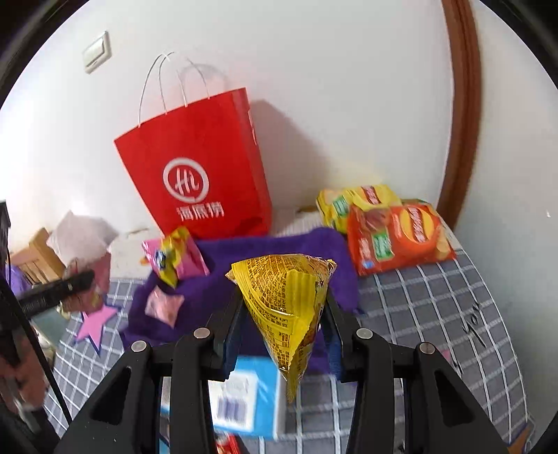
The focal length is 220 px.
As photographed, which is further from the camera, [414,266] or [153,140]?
[414,266]

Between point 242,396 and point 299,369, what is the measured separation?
0.134 m

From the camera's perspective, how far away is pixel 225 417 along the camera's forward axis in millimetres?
149

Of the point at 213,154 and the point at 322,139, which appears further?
the point at 322,139

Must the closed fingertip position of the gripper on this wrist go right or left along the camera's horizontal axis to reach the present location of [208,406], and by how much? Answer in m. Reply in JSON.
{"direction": "left", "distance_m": 0.024}

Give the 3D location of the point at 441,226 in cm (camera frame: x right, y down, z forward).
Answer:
(26.8, -1.8, 29.1)

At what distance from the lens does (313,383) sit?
213 mm

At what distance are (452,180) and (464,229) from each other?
0.140m

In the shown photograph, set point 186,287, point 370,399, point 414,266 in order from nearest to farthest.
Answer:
1. point 370,399
2. point 414,266
3. point 186,287

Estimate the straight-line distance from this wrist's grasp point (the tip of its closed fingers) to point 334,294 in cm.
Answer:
16.3

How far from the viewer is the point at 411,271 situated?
0.996 ft

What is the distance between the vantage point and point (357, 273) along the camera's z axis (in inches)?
12.05

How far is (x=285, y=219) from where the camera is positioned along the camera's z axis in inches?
18.09

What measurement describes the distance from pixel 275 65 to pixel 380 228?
33.8 centimetres

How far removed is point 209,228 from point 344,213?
0.818 feet

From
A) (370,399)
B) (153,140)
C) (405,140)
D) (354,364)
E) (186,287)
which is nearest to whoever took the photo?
(370,399)

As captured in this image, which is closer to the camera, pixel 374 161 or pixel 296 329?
pixel 296 329

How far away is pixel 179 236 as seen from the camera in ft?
1.184

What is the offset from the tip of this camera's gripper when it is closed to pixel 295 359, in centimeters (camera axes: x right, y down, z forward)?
(0.4, 1.4, -5.0)

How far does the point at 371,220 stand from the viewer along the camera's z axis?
0.312 metres

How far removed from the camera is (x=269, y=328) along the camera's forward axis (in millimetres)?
82

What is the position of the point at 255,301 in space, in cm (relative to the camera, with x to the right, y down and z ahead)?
(-1.1, 2.7, 8.7)

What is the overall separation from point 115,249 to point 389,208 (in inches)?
26.62

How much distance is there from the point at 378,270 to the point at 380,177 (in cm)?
25.6

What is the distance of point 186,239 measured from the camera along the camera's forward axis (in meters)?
0.372

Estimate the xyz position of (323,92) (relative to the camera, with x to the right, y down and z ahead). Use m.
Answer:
(0.075, -0.272, 0.331)

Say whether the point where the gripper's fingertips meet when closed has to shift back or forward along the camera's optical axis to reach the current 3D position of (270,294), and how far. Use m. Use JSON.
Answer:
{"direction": "back", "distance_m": 0.046}
